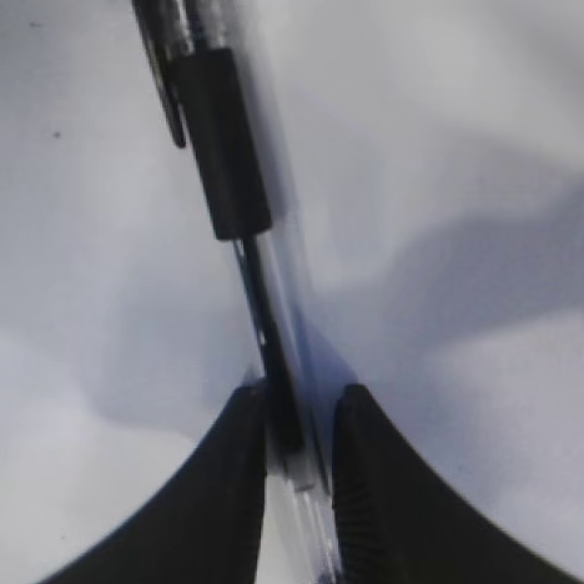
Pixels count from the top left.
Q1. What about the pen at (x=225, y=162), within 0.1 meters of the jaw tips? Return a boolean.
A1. true

